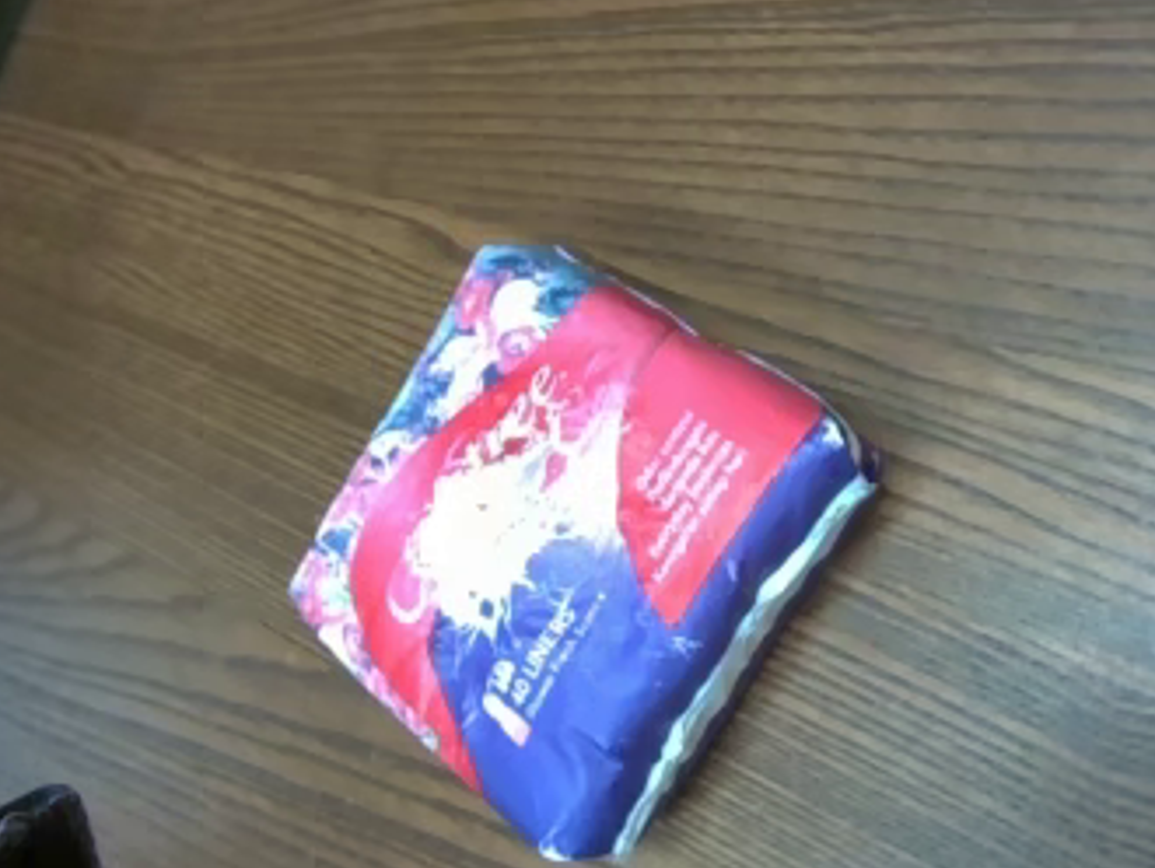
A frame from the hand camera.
* **breadth of the purple package at 600,498:** 4.9 in
